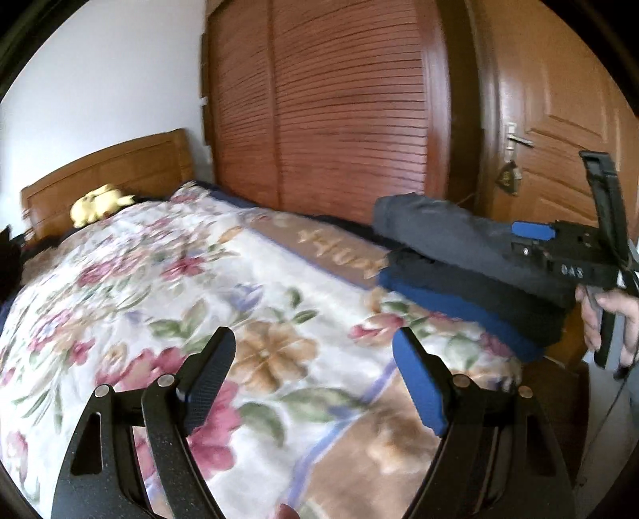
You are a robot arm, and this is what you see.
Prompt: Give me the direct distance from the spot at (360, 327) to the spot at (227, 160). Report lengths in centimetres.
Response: about 129.7 cm

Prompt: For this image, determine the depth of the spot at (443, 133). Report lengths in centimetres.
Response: about 43.9 cm

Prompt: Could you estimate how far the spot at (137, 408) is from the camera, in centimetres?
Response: about 5.6 cm

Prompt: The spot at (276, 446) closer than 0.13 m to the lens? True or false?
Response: false

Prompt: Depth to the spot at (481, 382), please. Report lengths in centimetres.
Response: about 23.8 cm

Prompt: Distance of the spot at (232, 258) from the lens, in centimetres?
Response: about 61.5 cm

